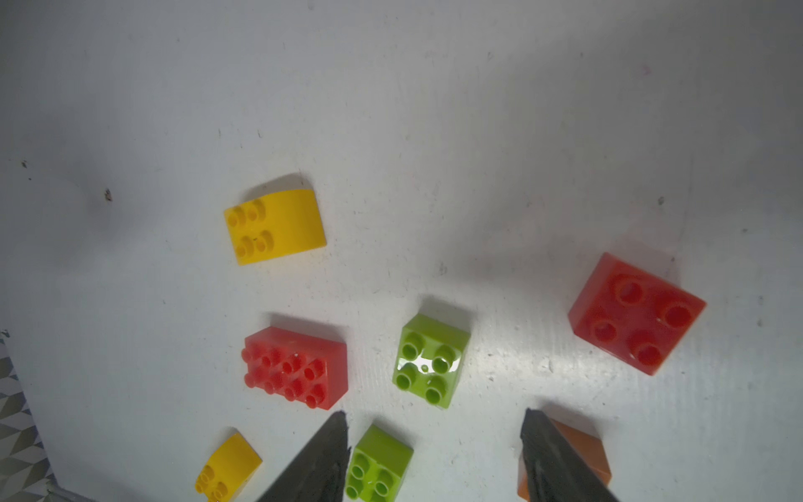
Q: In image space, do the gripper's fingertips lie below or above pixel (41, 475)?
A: Above.
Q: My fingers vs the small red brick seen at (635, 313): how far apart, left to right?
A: 8 centimetres to the right.
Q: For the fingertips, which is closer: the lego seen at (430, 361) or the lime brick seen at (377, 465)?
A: The lego.
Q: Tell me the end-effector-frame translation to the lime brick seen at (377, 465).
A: 3 centimetres to the left; 8 centimetres down; 3 centimetres forward.
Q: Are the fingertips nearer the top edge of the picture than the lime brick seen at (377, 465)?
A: Yes.
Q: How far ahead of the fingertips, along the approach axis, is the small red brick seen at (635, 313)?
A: Roughly 2 centimetres.
